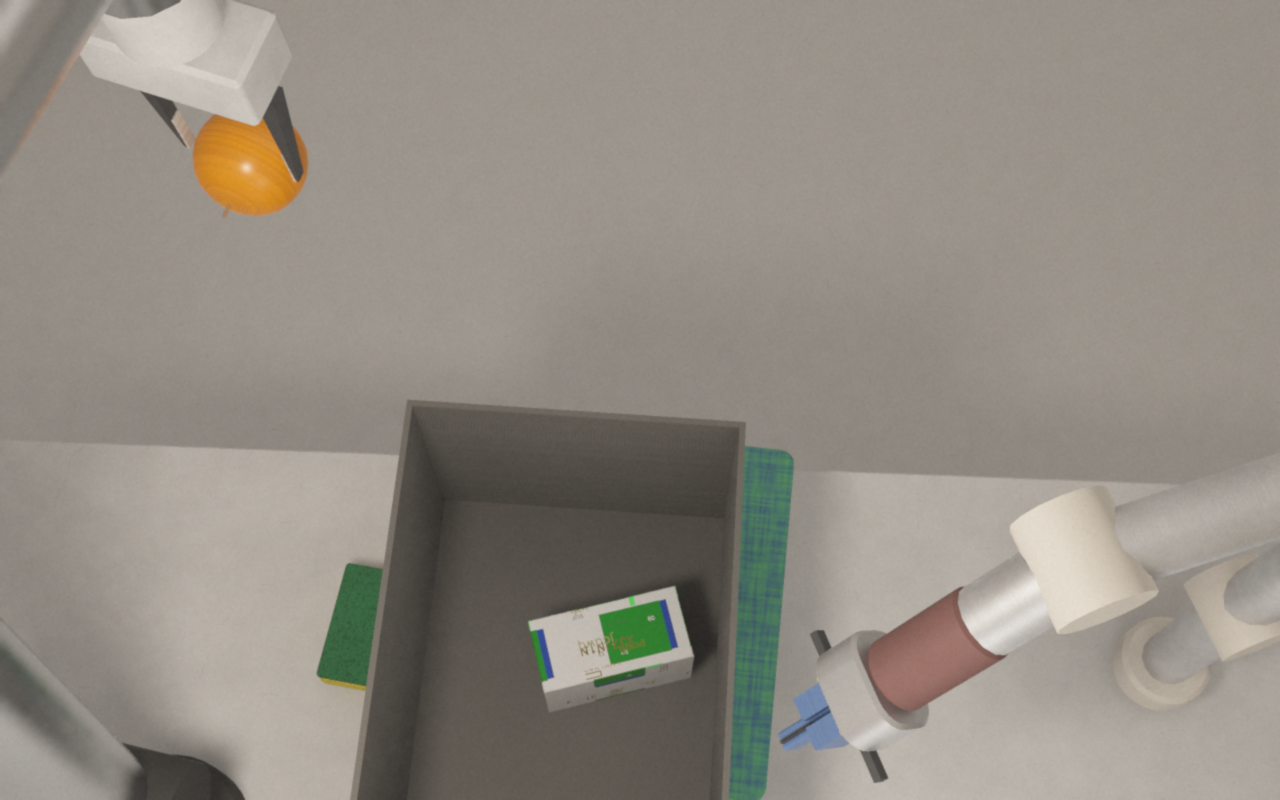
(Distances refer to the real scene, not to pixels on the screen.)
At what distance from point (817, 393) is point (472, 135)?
0.668 metres

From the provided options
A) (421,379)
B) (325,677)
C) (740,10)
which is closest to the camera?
(325,677)

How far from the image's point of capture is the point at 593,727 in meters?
1.269

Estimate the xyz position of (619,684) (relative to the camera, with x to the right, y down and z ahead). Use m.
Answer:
(-0.017, 0.235, 1.242)

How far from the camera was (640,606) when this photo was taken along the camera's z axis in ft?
4.033

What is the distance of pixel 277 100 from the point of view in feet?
3.121

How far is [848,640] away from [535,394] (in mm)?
1284

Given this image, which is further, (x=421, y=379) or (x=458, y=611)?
(x=421, y=379)

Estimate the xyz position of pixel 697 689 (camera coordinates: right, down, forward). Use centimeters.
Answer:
(4.9, 24.7, 128.2)

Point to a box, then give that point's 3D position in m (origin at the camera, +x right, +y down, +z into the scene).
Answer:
(612,648), at (-0.022, 0.201, 1.216)

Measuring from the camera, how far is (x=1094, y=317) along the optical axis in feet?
7.181

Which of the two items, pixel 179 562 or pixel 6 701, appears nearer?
pixel 6 701

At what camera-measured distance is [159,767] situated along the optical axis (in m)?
1.066

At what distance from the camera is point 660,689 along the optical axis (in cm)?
128.2

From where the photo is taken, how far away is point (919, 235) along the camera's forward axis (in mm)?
2241

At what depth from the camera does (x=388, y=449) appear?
2104 millimetres

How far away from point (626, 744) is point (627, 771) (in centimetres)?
2.2

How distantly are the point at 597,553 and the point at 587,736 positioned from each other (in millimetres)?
161
